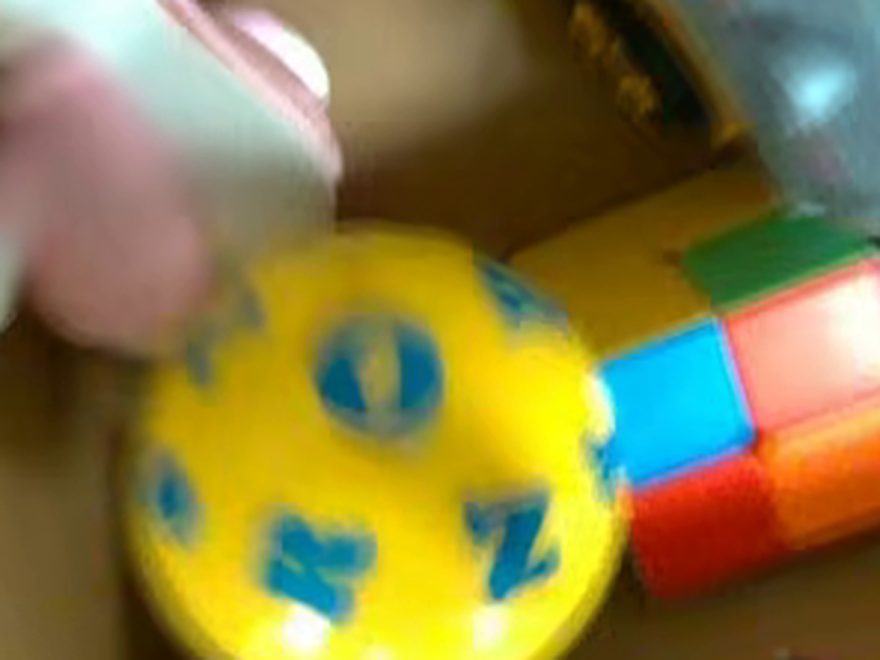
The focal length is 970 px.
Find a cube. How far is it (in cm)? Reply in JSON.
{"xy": [848, 471], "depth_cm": 15.6}
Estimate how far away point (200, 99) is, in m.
0.131
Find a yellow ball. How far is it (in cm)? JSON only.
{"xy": [373, 515], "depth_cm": 13.7}
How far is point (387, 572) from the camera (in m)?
0.136
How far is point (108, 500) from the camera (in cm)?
18.0
